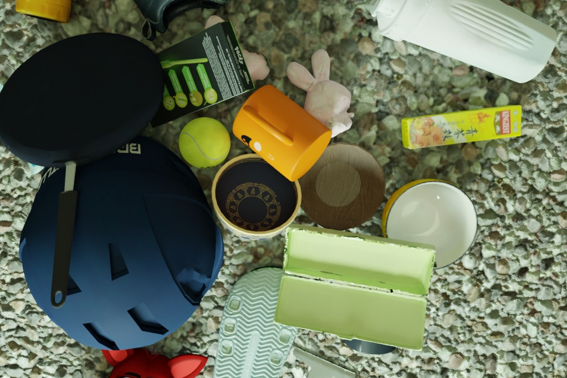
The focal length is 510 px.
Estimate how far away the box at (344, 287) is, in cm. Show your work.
Edges: (281, 278), (426, 301)
Physical size ~ 18.6 cm
Size in the image = sqrt((426 - 281)**2 + (301 - 278)**2) = 147 px
Distance = focal length * physical size / size in the image = 510 * 18.6 / 147 = 64.5 cm
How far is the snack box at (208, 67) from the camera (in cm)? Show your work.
Edges: (150, 124), (254, 85)
Physical size ~ 13.4 cm
Size in the image = sqrt((254 - 150)**2 + (124 - 85)**2) = 111 px
Distance = focal length * physical size / size in the image = 510 * 13.4 / 111 = 61.6 cm
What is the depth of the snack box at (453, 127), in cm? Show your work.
Edges: (401, 134), (521, 119)
Physical size ~ 15.8 cm
Size in the image = sqrt((521 - 401)**2 + (134 - 119)**2) = 121 px
Distance = focal length * physical size / size in the image = 510 * 15.8 / 121 = 66.6 cm
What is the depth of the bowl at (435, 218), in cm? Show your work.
Edges: (390, 196), (471, 245)
Physical size ~ 12.4 cm
Size in the image = sqrt((471 - 390)**2 + (245 - 196)**2) = 95 px
Distance = focal length * physical size / size in the image = 510 * 12.4 / 95 = 66.6 cm
